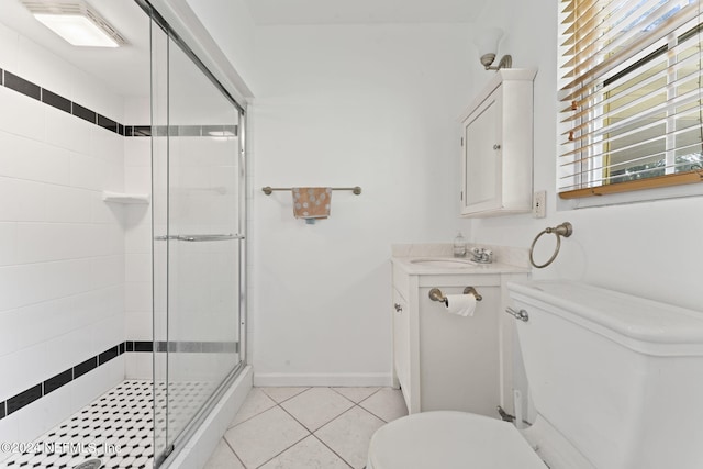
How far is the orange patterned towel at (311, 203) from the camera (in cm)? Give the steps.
Edge pixels: (292, 203), (331, 203)
True span ≈ 23.8 cm
Apparent span = 331 − 292 = 39 px
Focal length ≈ 300 px
Distance from the camera = focal length × true span / apparent span = 300 × 23.8 / 39 = 183.1 cm
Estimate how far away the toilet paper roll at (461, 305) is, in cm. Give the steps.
Edge pixels: (446, 305), (476, 305)
True span ≈ 12.6 cm
Apparent span = 476 − 446 = 30 px
Distance from the camera = focal length × true span / apparent span = 300 × 12.6 / 30 = 126.0 cm
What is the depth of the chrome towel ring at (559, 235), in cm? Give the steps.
Edge pixels: (567, 221), (535, 268)
True span ≈ 20.3 cm
Apparent span = √((567 − 535)² + (268 − 221)²) = 57 px
Distance from the camera = focal length × true span / apparent span = 300 × 20.3 / 57 = 106.8 cm
